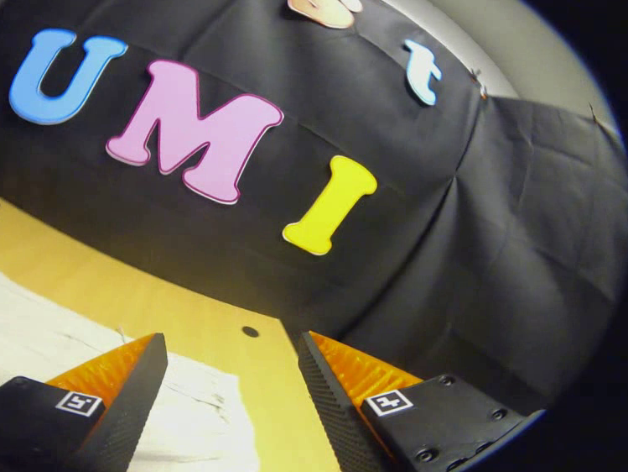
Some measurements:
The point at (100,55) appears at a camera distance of 0.395 meters.
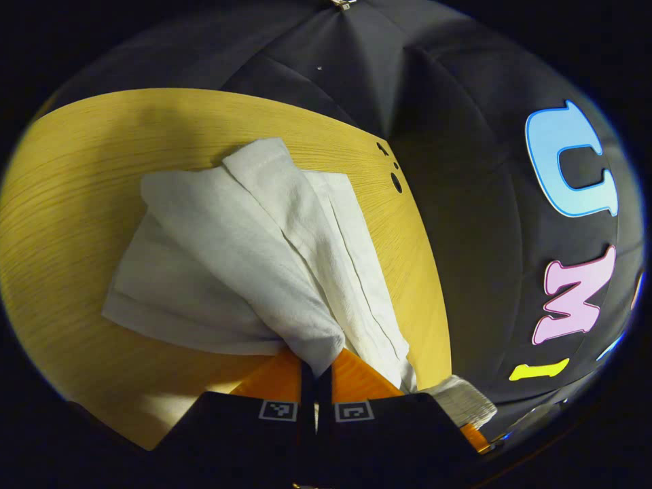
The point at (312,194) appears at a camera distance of 0.178 meters.
